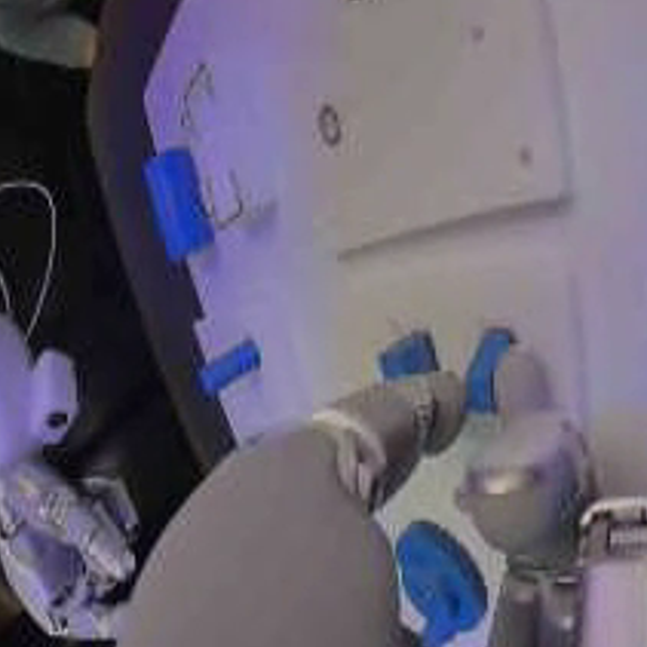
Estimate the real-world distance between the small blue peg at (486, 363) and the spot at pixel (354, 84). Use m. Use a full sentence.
Between the small blue peg at (486, 363) and the spot at pixel (354, 84), the distance is 0.096 m.
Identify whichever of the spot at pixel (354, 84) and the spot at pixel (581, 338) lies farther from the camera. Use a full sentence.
Looking at the spot at pixel (354, 84) and the spot at pixel (581, 338), the one further back is the spot at pixel (354, 84).
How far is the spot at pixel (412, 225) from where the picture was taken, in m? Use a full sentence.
The camera's distance to the spot at pixel (412, 225) comes out to 0.146 m.
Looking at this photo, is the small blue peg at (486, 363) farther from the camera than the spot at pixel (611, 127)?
Yes
